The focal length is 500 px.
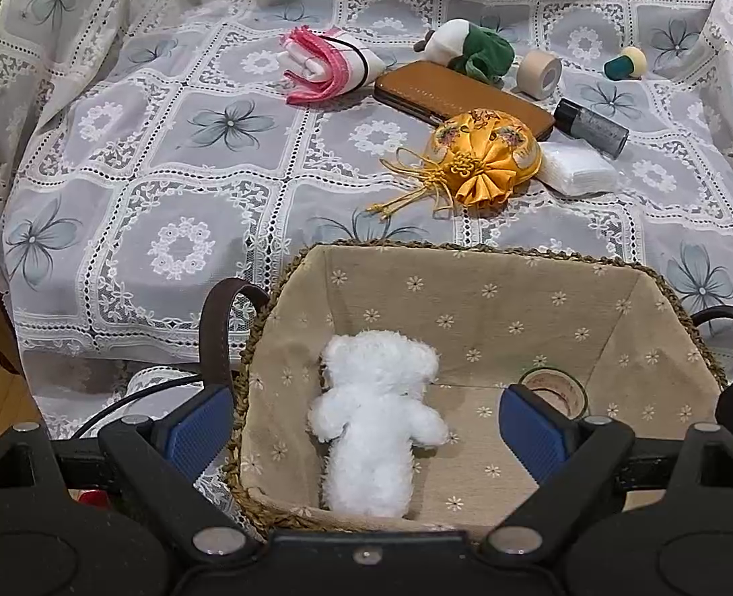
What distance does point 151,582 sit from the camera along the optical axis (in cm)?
5.0

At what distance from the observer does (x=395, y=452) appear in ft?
0.81

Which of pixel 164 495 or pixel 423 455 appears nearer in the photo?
pixel 164 495

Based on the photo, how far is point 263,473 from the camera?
0.19m

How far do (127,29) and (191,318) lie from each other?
41.4cm

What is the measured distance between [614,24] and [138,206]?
0.57m

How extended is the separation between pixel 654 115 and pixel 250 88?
0.42 m

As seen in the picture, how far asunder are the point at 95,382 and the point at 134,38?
1.309ft

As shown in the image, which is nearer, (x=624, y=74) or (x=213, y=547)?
(x=213, y=547)

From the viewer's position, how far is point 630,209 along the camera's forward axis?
325 millimetres

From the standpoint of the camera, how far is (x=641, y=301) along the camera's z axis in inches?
11.14

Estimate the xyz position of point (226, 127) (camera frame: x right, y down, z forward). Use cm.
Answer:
(-11.2, -13.5, 37.3)

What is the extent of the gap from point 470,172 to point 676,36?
435 mm

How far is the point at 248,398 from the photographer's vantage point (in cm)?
19.6

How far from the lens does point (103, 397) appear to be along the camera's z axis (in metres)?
0.34

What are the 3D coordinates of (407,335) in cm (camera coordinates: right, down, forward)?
(2.6, 2.4, 31.3)

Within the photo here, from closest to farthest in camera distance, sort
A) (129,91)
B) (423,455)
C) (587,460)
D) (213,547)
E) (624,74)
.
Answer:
1. (213,547)
2. (587,460)
3. (423,455)
4. (129,91)
5. (624,74)

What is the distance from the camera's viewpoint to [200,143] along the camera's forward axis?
0.36 metres

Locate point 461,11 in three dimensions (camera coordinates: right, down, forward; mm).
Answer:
(116, -346, 532)

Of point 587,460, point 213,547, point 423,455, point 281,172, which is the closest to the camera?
point 213,547

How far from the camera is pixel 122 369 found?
322 millimetres

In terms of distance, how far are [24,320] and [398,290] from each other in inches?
10.35

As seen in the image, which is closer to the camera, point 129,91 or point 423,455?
point 423,455
